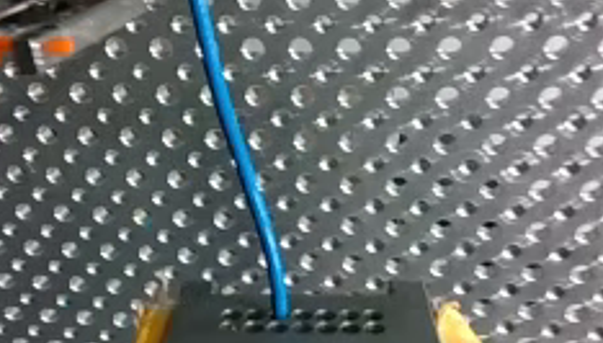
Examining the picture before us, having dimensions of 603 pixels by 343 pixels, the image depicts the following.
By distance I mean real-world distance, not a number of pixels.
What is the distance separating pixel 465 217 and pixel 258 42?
11.7 cm

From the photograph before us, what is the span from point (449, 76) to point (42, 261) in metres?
0.219

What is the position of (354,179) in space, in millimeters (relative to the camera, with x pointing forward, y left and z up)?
(346, -23, -3)

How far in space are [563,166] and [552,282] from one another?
56mm

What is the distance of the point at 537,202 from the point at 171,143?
16.3 centimetres

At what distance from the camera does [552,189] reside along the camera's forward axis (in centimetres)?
33.1

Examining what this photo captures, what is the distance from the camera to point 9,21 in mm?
193

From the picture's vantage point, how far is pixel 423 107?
325 mm

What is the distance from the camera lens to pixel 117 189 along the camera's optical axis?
364 mm

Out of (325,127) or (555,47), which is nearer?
(555,47)

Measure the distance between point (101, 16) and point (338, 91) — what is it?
15.1 centimetres

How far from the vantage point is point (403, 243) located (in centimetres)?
35.1

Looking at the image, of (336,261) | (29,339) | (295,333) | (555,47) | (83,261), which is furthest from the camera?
(29,339)

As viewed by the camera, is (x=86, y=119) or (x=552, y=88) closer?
(x=552, y=88)

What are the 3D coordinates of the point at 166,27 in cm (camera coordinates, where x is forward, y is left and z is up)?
(32.9, 5.7, 6.0)

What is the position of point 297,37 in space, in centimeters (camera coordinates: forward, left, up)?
(32.2, 0.2, 5.5)

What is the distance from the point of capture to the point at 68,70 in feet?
1.128

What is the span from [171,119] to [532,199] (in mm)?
160

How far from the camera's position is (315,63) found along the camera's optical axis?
325 mm

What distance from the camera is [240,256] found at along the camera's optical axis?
367 mm

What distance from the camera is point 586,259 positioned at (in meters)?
0.339

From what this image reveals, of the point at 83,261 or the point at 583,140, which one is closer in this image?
the point at 583,140

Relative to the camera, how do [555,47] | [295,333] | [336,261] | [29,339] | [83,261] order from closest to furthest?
[295,333] → [555,47] → [336,261] → [83,261] → [29,339]
